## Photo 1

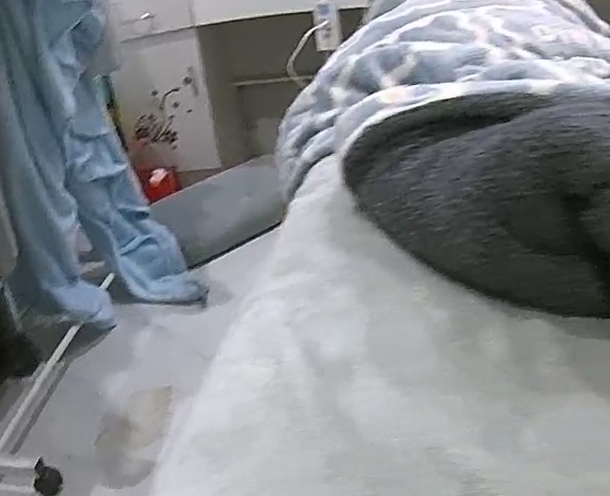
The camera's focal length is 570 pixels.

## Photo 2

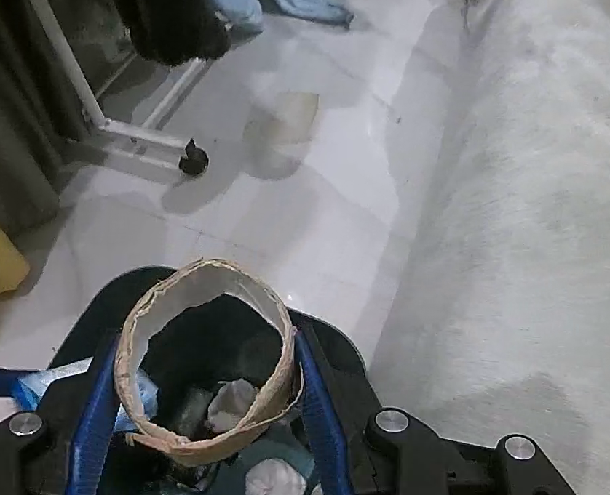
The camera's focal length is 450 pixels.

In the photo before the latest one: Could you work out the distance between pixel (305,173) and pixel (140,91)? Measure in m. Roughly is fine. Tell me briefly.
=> The Euclidean distance from pixel (305,173) to pixel (140,91) measures 1.05 m.
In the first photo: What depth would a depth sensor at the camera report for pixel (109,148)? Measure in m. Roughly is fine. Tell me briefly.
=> From the lens, pixel (109,148) is about 1.23 m away.
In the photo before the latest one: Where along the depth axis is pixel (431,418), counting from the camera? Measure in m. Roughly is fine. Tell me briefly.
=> Pixel (431,418) sits 0.27 m from the camera.
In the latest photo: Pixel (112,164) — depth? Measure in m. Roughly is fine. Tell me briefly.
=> Looking through the camera, pixel (112,164) is about 0.76 m away.
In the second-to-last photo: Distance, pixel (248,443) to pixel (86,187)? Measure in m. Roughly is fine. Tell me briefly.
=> Straight-line distance, pixel (248,443) to pixel (86,187): 1.03 m.
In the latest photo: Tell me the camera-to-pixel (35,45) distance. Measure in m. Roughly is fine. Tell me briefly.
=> From where the picture was taken, pixel (35,45) is about 0.56 m away.
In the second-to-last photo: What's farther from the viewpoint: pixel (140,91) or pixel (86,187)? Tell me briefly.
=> Of pixel (140,91) and pixel (86,187), the one farther from the camera is pixel (140,91).
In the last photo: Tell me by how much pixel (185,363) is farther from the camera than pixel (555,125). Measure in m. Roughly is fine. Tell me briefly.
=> Relative to the camera, pixel (185,363) is deeper than pixel (555,125) by 0.28 m.
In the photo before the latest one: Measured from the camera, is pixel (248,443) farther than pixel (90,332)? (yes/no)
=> No
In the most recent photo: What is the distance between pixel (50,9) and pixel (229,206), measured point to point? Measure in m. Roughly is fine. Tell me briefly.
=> Pixel (50,9) and pixel (229,206) are 0.42 m apart.
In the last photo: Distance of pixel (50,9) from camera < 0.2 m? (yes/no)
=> No
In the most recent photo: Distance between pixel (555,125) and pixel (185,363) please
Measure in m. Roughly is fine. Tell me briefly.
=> The real-world distance between pixel (555,125) and pixel (185,363) is approximately 0.44 m.
